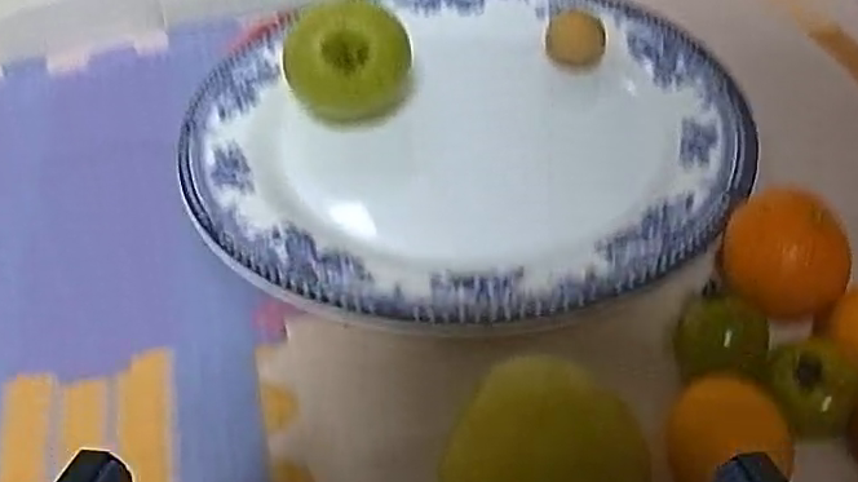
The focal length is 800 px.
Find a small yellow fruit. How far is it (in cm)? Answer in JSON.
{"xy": [576, 40], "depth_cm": 32.4}
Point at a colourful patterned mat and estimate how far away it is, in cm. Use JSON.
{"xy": [70, 299], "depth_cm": 25.7}
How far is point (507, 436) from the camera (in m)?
0.164
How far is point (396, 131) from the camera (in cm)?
30.7
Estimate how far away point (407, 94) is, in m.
0.324
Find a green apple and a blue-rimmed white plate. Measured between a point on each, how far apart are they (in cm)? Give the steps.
Green apple: at (348, 60), depth ≈ 29.4 cm
Blue-rimmed white plate: at (303, 260), depth ≈ 24.9 cm
Difference in the image plane ≈ 7.5 cm
Depth difference = 29.4 - 24.9 = 4.5 cm
Distance = √(difference in the image plane² + depth difference²) = √(7.5² + 4.5²) = 8.7 cm
